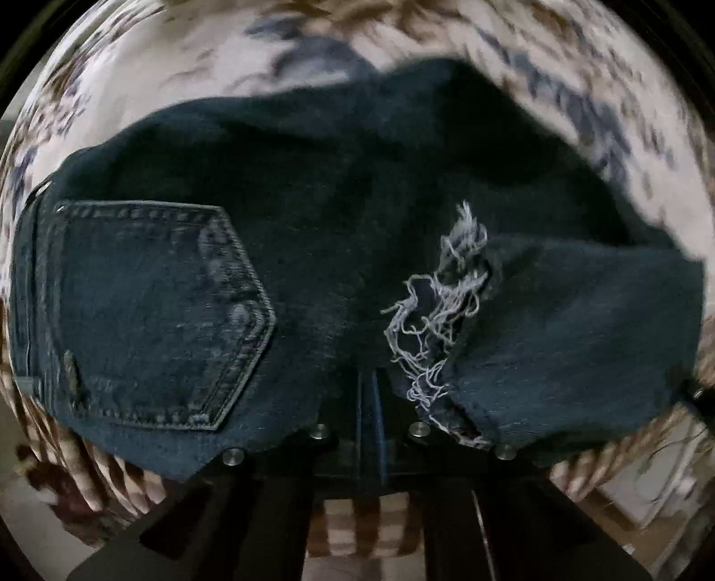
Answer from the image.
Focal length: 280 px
[request] Let me know the depth of the surface at column 237, row 254. I need it in mm.
[reply] Estimated at 111 mm.
[request] The surface at column 211, row 311 and the surface at column 450, row 210: distance (mm)?
[reply] Roughly 118 mm.
[request] From the surface at column 214, row 414, how far is the surface at column 446, row 232 (mm)?
[reply] About 135 mm.
